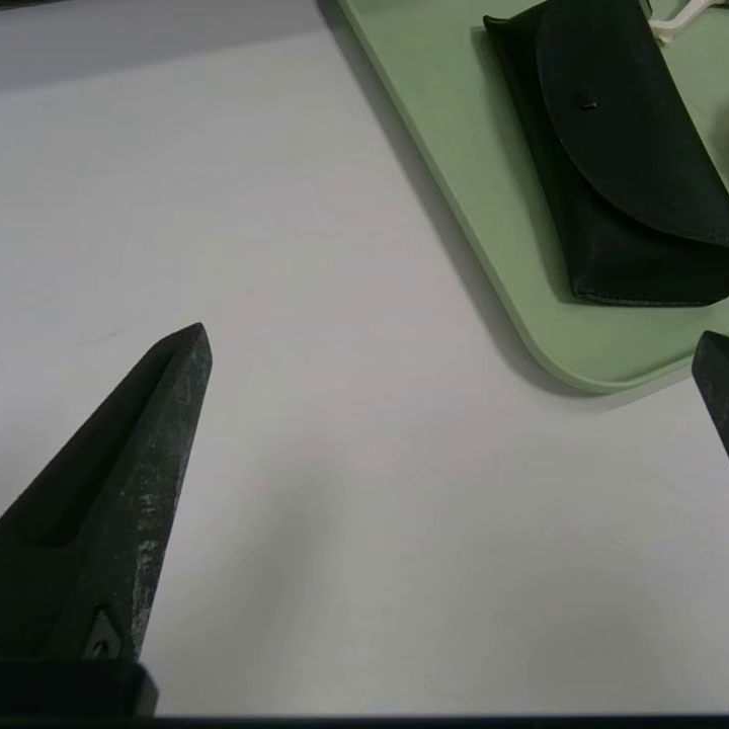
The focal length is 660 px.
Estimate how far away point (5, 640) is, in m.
0.06
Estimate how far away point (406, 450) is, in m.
0.24
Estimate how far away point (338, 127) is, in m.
0.30
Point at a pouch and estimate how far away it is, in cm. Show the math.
Position in the image: (624, 162)
Opposite edges: (538, 180), (694, 129)
Apparent span = √((694 − 538)² + (180 − 129)²) = 164 px
Physical span ≈ 6.7 cm
Depth = focal length × physical span / apparent span = 660 × 6.7 / 164 = 27.0 cm
